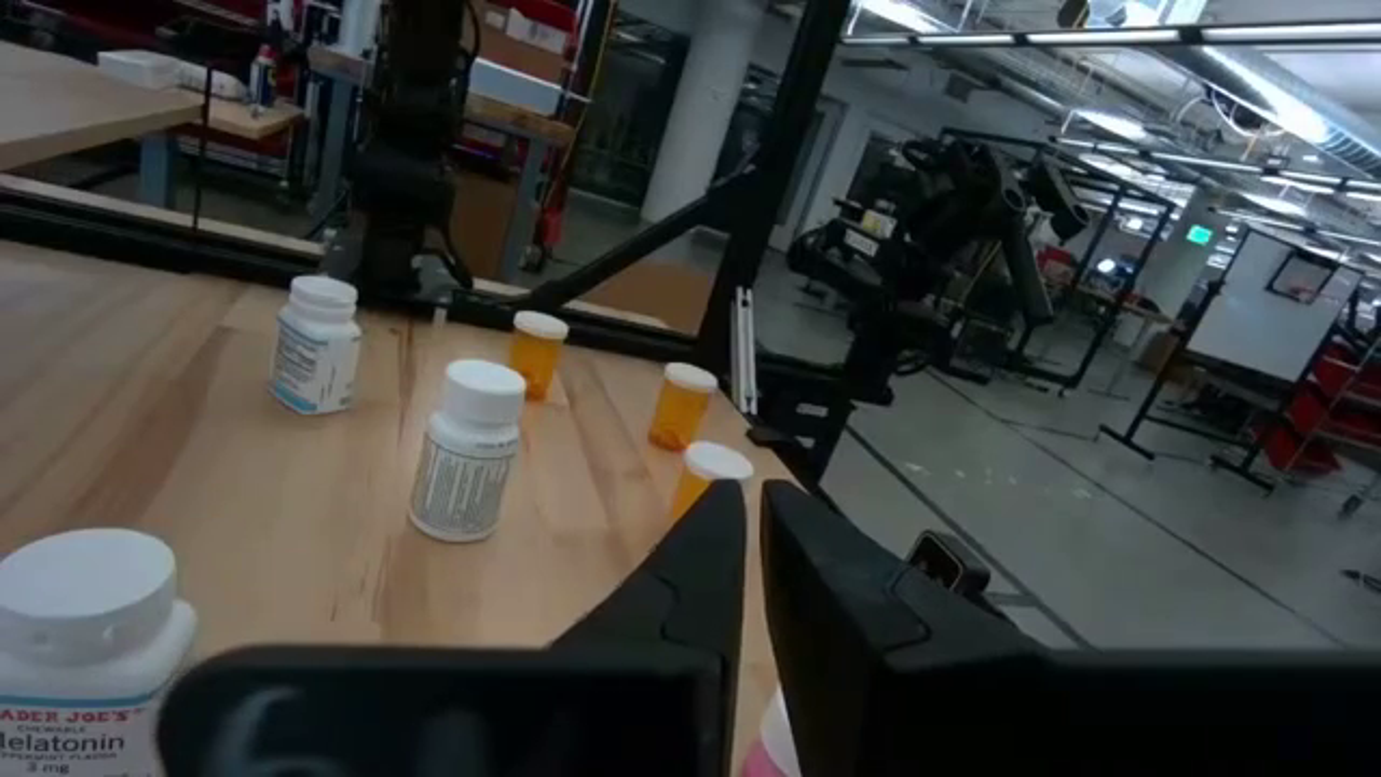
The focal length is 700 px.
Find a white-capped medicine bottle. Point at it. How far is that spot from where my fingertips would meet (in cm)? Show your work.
Where the fingertips would meet: pixel (760, 517), depth ≈ 11.0 cm
White-capped medicine bottle: pixel (471, 428), depth ≈ 37.1 cm
Ahead = object depth - fingertip depth = 37.1 - 11.0 = 26.1 cm
Right of the fingertips ≈ -12.9 cm
Down from the fingertips ≈ -0.2 cm
Total distance = √(ahead² + right² + down²) = √(26.1² + (-12.9)² + (-0.2)²) = 29.1 cm
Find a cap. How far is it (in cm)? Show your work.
Pixel: (486, 389)
Edges: (445, 391), (525, 391)
Apparent size = 525 - 445 = 80 px
Actual size ≈ 4.1 cm
Depth = focal length × actual size / apparent size = 700 × 4.1 / 80 = 35.9 cm
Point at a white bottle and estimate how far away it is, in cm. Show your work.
Pixel: (318, 331)
Edges: (308, 414), (326, 277)
Apparent size = √((326 - 308)² + (414 - 277)²) = 138 px
Actual size ≈ 9.2 cm
Depth = focal length × actual size / apparent size = 700 × 9.2 / 138 = 46.7 cm
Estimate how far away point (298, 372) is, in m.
0.457
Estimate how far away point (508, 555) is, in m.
0.401
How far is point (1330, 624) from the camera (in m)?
3.277
